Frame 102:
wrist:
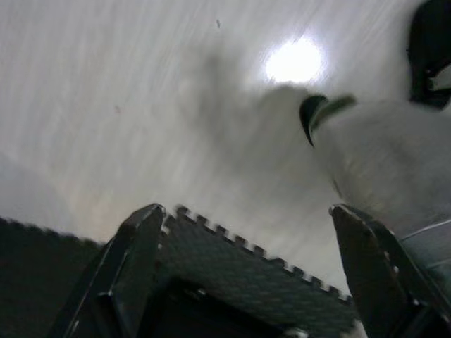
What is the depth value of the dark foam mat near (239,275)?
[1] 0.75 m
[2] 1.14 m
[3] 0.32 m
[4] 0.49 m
1
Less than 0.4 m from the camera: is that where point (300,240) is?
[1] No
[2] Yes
1
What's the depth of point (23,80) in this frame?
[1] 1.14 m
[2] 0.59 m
2
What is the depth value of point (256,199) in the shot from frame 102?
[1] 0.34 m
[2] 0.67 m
2
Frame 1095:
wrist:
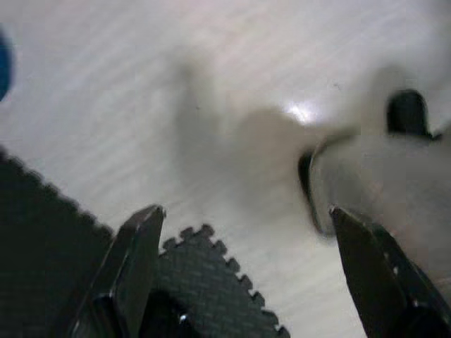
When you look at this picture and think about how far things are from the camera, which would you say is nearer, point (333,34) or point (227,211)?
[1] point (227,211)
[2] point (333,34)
2
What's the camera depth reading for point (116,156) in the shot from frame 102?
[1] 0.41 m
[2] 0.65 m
2
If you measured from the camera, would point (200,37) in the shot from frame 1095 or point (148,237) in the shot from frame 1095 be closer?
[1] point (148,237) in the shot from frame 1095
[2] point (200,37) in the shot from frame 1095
1
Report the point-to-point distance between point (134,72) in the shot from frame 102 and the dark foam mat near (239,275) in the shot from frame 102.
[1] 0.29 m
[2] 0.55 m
2
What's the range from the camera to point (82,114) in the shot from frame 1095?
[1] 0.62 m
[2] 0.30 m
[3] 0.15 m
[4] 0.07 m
1
